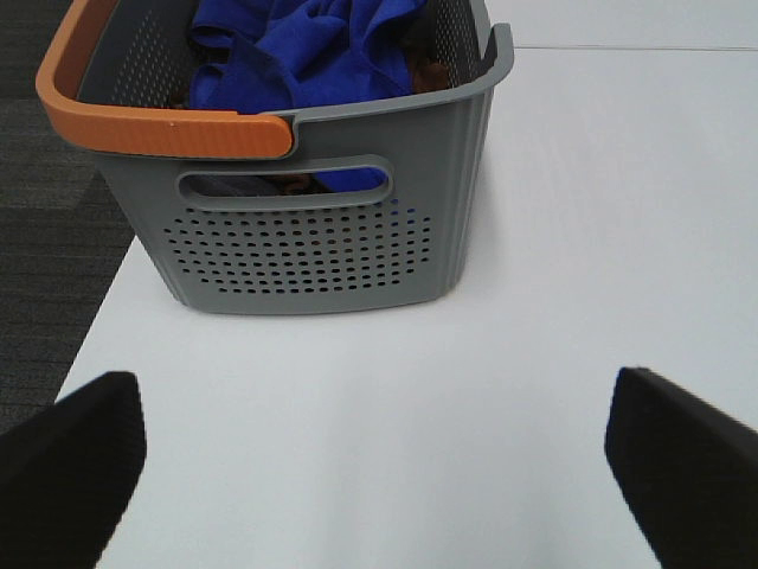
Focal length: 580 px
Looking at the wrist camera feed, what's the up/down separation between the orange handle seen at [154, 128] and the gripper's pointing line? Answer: 3 centimeters up
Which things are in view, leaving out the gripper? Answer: basket, cloths, white table, floor
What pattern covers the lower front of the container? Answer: rows of small holes
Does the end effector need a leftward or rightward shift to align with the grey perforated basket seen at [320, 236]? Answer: left
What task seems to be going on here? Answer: The gripper seems to be approaching a laundry basket, perhaps to handle it or the cloths inside.
